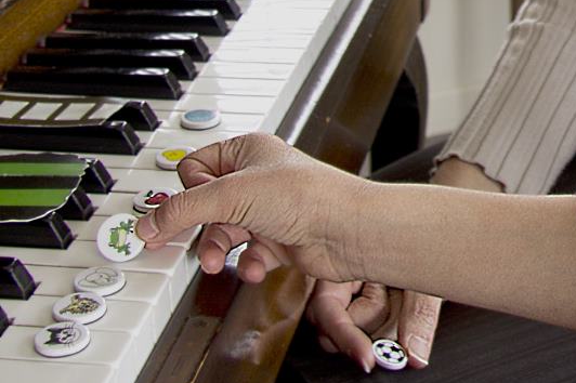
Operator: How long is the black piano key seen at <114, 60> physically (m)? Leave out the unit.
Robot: 0.08
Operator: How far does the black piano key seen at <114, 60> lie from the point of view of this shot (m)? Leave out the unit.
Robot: 0.82
